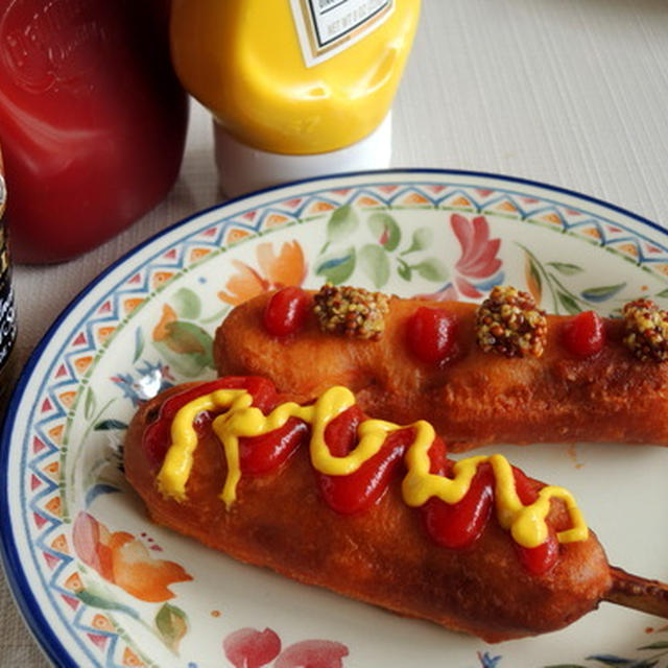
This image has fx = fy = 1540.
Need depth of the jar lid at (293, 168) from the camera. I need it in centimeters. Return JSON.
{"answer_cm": 43.4}
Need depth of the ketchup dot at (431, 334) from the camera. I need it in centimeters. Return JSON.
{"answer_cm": 37.2}
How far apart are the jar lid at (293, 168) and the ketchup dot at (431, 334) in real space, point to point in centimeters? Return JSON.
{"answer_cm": 8.5}
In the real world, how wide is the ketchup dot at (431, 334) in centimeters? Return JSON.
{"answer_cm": 1.4}
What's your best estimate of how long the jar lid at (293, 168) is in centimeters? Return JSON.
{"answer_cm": 4.9}
